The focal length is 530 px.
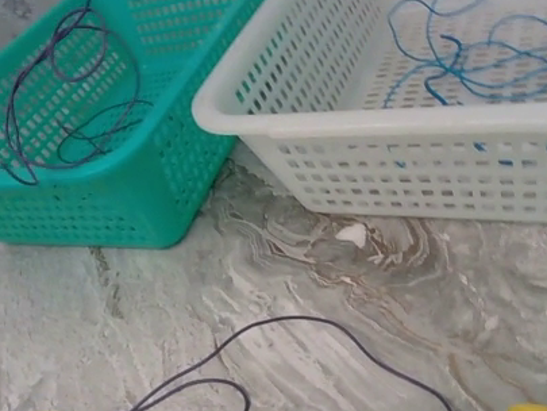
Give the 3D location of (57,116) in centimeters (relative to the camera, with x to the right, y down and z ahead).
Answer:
(-21.8, -8.9, 53.8)

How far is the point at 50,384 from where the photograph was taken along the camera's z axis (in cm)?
32.6

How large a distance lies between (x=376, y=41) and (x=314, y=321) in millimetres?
294

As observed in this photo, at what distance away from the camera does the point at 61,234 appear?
40.3cm

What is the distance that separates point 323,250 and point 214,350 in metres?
0.092

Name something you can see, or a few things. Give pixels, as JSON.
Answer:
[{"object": "thin black cable", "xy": [69, 58]}, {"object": "dark cable", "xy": [292, 410]}]

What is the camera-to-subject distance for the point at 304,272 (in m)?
0.328

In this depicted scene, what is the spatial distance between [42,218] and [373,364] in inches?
10.06

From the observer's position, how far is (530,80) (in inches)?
15.21

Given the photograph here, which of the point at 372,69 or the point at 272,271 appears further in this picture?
the point at 372,69

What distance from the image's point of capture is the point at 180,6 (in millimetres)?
580

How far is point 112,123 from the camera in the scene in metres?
0.553

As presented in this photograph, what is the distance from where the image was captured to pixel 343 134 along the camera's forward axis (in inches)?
9.61

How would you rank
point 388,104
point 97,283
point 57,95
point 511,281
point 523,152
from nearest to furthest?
point 523,152, point 511,281, point 97,283, point 388,104, point 57,95

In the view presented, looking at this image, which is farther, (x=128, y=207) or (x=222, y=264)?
(x=222, y=264)

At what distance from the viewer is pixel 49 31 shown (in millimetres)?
545

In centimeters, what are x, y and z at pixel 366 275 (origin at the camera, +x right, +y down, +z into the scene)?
(5.5, 4.1, 31.1)

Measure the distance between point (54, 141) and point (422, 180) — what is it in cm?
38.9
